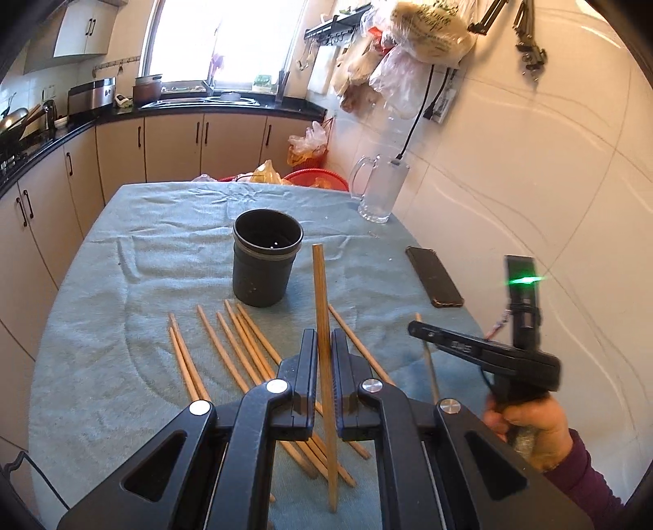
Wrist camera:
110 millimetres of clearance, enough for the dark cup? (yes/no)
Yes
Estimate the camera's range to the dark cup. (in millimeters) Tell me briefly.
Depth: 315 millimetres.
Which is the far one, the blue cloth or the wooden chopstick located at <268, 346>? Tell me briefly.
The blue cloth, I'd say.
